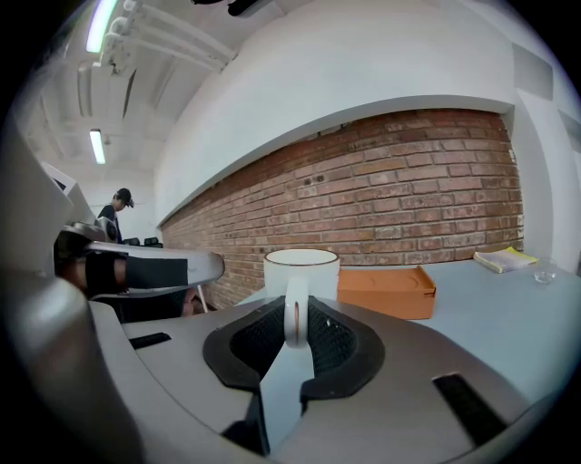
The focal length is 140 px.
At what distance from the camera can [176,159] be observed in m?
1.454

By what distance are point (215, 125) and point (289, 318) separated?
4.449 ft

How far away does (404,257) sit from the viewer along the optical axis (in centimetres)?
48.1

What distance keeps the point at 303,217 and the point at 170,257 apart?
25.81 inches

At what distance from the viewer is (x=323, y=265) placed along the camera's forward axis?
11.3 centimetres

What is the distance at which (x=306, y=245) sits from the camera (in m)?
0.717

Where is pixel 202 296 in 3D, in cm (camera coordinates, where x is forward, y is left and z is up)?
(130.2, 103.1, -75.6)

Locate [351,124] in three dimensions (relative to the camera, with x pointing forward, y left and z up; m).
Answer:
(0.524, -0.274, 0.501)

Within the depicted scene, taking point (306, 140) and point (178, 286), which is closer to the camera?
point (178, 286)

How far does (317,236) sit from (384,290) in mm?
455

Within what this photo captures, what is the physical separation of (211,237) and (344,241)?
121.6 cm

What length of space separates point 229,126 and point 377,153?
0.940m

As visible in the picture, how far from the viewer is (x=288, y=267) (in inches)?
4.48

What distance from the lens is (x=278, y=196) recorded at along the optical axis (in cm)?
77.9

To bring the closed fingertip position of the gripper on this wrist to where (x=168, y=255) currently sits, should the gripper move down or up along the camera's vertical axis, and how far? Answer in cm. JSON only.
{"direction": "up", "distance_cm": 3.6}

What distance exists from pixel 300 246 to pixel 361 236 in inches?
12.42

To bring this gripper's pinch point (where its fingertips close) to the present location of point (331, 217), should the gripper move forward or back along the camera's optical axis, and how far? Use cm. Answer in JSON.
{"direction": "forward", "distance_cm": 52.7}

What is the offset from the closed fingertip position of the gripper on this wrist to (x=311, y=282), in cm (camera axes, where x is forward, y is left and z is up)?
(0.3, -2.2, 1.0)

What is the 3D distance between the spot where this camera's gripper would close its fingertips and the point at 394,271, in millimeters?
355

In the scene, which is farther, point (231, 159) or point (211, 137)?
point (211, 137)

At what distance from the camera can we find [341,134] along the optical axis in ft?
1.825

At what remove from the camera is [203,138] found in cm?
97.6

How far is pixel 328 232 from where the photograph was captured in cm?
64.9

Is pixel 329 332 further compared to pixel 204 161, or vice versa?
pixel 204 161

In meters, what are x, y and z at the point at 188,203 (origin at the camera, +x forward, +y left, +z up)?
(1.526, 1.384, 0.356)

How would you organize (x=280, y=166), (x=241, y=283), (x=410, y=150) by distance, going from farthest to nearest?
(x=241, y=283) > (x=280, y=166) > (x=410, y=150)

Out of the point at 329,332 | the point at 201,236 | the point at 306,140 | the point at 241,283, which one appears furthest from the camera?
the point at 201,236
